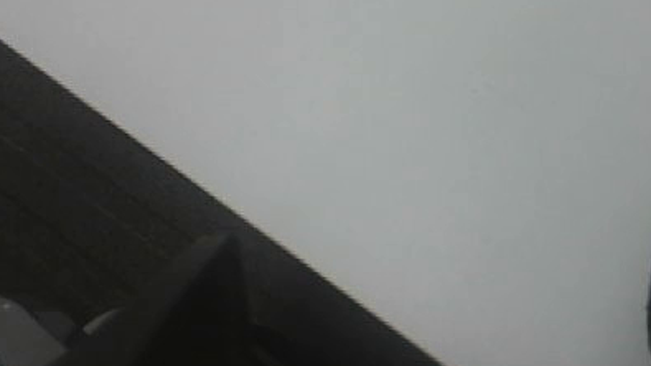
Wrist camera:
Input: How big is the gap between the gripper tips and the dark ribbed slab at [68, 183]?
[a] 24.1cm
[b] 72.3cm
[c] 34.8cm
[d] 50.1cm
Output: a
